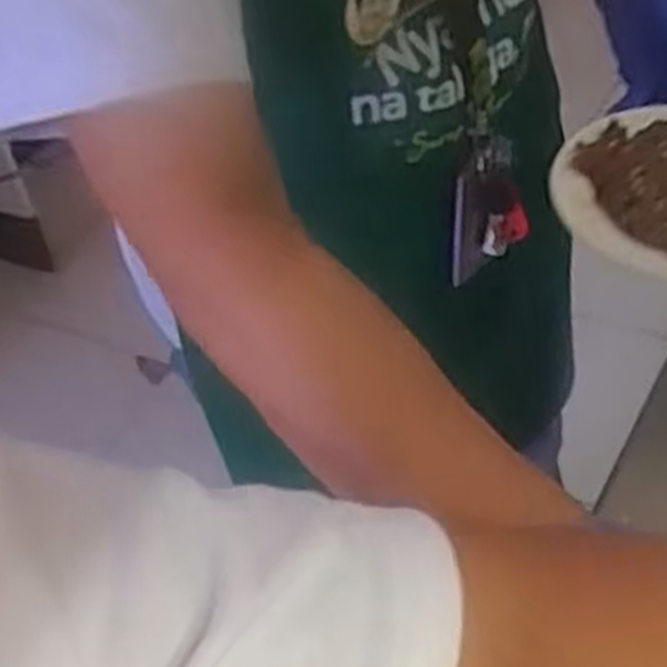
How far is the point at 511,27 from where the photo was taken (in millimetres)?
695

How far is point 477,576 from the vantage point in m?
0.283

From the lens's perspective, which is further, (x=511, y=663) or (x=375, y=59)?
(x=375, y=59)

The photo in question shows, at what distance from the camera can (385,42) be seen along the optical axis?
632mm

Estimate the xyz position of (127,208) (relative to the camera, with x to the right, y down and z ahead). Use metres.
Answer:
(-0.081, -0.049, 0.466)

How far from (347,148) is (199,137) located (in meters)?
0.243

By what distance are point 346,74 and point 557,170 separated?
0.134 meters

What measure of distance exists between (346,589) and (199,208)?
229mm

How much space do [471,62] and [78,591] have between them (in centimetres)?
51.4

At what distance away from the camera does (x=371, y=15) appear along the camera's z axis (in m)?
0.600

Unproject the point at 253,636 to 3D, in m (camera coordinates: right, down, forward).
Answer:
(-0.017, 0.063, 0.232)

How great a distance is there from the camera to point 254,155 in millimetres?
445

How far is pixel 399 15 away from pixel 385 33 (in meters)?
0.012

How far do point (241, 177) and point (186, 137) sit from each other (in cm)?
2.5

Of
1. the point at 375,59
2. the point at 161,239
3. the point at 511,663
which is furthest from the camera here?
the point at 375,59

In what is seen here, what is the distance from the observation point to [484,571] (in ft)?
0.931

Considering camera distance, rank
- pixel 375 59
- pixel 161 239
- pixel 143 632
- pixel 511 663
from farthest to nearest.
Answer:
1. pixel 375 59
2. pixel 161 239
3. pixel 511 663
4. pixel 143 632

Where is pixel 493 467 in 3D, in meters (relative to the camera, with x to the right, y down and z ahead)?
(0.062, 0.052, 0.430)

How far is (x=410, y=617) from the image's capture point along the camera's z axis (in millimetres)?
255

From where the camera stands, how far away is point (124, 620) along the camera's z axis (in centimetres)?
21.9

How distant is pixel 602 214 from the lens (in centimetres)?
56.8

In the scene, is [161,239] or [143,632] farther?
[161,239]
